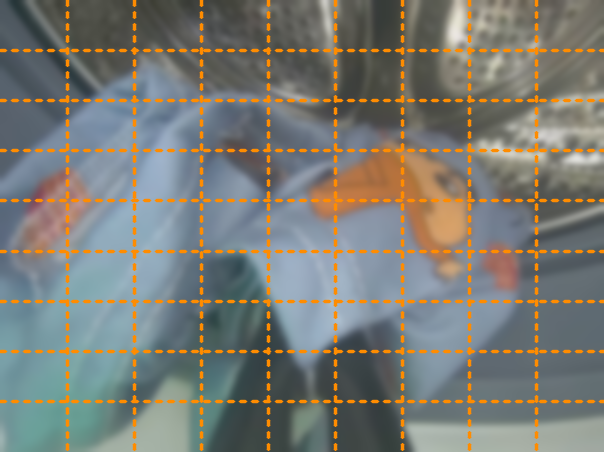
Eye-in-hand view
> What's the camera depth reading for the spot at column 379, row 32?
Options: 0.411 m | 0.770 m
0.411 m
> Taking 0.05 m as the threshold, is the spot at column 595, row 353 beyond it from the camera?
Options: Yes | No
Yes
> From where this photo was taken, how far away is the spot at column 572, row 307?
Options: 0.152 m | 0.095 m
0.152 m
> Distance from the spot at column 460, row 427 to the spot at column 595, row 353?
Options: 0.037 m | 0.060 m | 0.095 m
0.060 m
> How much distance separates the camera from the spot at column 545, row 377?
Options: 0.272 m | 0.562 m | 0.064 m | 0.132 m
0.132 m
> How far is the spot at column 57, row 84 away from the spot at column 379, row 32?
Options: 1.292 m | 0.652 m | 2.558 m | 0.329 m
0.329 m
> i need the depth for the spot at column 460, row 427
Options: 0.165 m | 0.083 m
0.165 m
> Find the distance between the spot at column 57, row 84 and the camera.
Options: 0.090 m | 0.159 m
0.159 m
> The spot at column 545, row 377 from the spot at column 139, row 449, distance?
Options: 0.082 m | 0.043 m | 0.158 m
0.158 m
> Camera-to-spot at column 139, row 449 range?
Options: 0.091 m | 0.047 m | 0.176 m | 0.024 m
0.176 m
